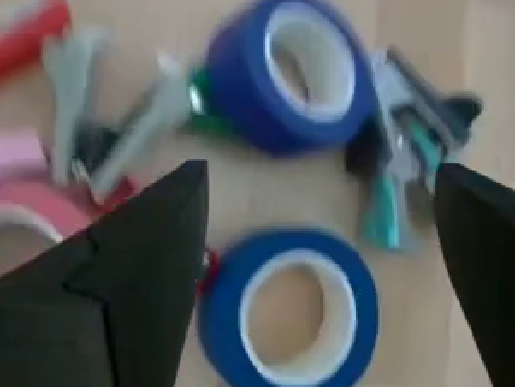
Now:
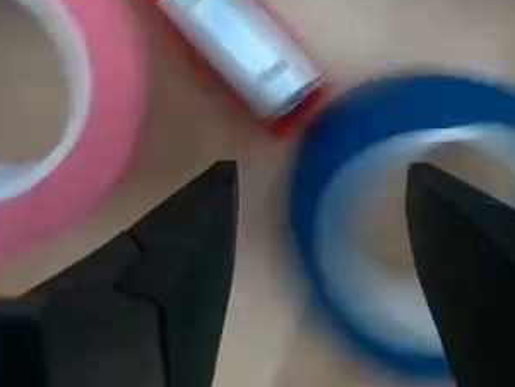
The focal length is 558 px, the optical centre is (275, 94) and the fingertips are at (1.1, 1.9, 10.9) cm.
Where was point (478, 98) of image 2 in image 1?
[299, 244]
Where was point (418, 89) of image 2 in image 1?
[267, 240]
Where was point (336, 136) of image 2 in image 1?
[223, 278]
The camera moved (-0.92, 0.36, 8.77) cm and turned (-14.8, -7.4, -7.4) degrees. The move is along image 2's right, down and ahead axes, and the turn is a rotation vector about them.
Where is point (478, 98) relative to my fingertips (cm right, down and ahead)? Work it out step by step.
In image 1: (299, 244)
Lens distortion: small
Corrected for the turn = (299, 244) rotated by (14.8, 7.4, 7.4) degrees = (360, 104)
Disparity in x = 360 - 478 = -118 px
Pixels from centre = 360 - 275 = 85 px
Depth = (focal length * move right - pixels from centre * move ahead) / disparity = (558 * (-0.92) - 85 * 8.77) / (-118) = (-513.36 - 745.45) / (-118) = -1258.81 / (-118) = 10.7 cm
Right of the camera = (x - centre x) * depth / focal length = (478 - 275) * 10.7 / 558 = 3.9 cm
Down from the camera = (y - centre y) * depth / focal length = (98 - 94) * 10.7 / 558 = 0.1 cm
Offset = (right, down, depth) - fingertips = (3.9, 0.1, 10.7) - (1.1, 1.9, 10.9) = (2.8, -1.8, -0.2) cm
Would the fingertips close on that exact spot? maybe
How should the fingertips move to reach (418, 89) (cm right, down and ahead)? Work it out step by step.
In image 1: (267, 240)
Lens distortion: small
Corrected for the turn = (267, 240) rotated by (14.8, 7.4, 7.4) degrees = (330, 96)
Disparity in x = 330 - 418 = -88 px
Pixels from centre = 330 - 275 = 55 px
Depth = (focal length * move right - pixels from centre * move ahead) / disparity = (558 * (-0.92) - 55 * 8.77) / (-88) = (-513.36 - 482.35) / (-88) = -995.71 / (-88) = 11.3 cm
Right of the camera = (x - centre x) * depth / focal length = (418 - 275) * 11.3 / 558 = 2.9 cm
Down from the camera = (y - centre y) * depth / focal length = (89 - 94) * 11.3 / 558 = -0.1 cm
Offset = (right, down, depth) - fingertips = (2.9, -0.1, 11.3) - (1.1, 1.9, 10.9) = (1.8, -2.0, 0.4) cm
Would the fingertips close on that exact spot? maybe
